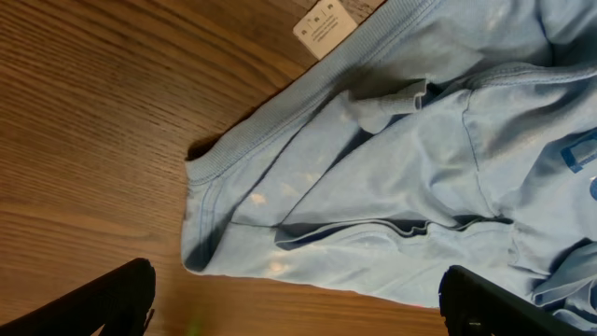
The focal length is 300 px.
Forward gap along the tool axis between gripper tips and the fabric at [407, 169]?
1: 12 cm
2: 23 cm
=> 1
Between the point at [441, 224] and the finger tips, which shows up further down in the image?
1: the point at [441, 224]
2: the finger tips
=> 2
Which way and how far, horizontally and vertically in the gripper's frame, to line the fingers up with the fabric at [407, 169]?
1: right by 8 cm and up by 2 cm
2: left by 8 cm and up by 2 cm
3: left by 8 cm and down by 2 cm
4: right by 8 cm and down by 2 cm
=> 4
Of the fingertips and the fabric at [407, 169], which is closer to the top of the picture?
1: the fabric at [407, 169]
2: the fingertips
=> 1
